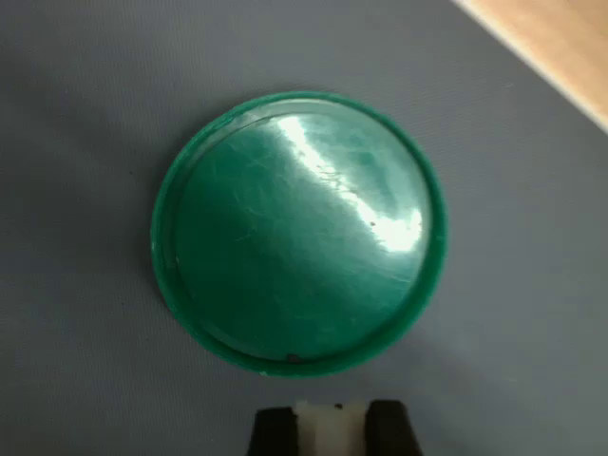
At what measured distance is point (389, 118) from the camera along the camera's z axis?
0.581ft

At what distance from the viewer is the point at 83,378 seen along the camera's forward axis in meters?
0.18

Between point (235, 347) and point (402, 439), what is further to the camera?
point (235, 347)

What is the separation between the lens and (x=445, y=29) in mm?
175

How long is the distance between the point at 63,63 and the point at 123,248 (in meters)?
0.06

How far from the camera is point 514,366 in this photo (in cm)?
20.0

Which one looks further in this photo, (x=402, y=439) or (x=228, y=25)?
(x=228, y=25)

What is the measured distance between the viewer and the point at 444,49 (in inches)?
6.91

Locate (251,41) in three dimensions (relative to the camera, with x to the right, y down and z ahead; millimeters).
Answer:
(-16, -55, 169)

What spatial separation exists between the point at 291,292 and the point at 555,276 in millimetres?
89

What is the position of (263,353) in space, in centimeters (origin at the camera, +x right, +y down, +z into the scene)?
(-1.3, 4.0, 18.5)

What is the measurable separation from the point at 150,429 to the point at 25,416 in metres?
0.04

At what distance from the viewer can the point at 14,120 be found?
0.543 ft

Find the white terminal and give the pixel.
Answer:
(327, 426)

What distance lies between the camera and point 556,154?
186 millimetres

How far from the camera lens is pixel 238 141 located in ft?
0.56

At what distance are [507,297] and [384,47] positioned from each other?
0.09 m

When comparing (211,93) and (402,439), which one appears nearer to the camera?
(402,439)
